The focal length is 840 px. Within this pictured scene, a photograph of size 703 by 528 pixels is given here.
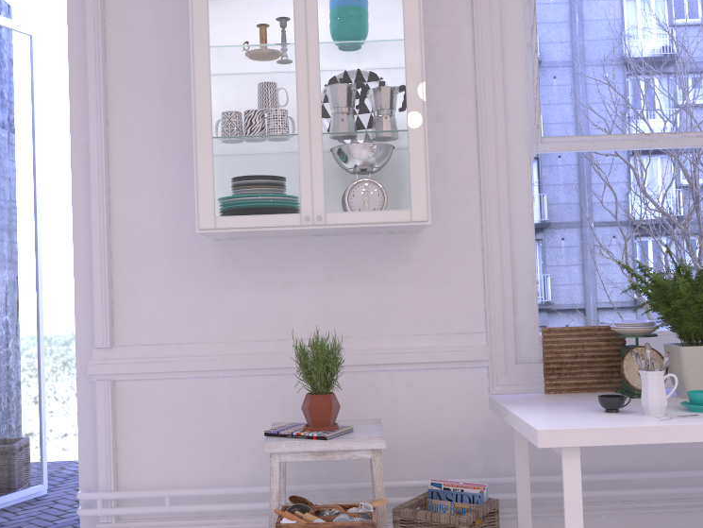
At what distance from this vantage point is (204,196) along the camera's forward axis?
9.56 feet

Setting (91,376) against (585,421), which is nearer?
(585,421)

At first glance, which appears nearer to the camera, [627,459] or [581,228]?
[627,459]

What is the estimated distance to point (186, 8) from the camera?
333 centimetres

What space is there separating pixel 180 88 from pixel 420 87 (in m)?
1.00

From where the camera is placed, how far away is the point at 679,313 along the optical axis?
2.74 meters

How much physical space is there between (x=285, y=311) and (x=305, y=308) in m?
0.08

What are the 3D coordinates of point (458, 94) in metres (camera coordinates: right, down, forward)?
(0.42, -0.67, 3.34)

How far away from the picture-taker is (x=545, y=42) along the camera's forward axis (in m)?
3.50

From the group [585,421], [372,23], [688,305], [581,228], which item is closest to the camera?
[585,421]

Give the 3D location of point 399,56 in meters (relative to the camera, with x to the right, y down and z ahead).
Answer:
(0.17, -0.73, 2.94)

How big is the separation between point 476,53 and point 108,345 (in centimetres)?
184

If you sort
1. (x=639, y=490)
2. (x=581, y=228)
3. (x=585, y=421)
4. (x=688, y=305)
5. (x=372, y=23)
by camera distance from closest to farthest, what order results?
1. (x=585, y=421)
2. (x=688, y=305)
3. (x=372, y=23)
4. (x=639, y=490)
5. (x=581, y=228)

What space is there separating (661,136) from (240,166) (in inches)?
69.9

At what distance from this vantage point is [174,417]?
3281 mm

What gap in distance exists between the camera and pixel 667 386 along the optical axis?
10.8 ft

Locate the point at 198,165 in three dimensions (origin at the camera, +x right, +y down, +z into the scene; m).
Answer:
(-0.53, -0.34, 2.91)

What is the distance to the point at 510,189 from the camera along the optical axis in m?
3.37

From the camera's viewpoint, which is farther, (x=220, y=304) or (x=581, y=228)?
(x=581, y=228)

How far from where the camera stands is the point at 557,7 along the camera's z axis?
138 inches

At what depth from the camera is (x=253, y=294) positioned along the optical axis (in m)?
3.30

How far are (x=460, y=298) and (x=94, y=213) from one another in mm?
1482

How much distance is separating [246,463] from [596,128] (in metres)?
1.97
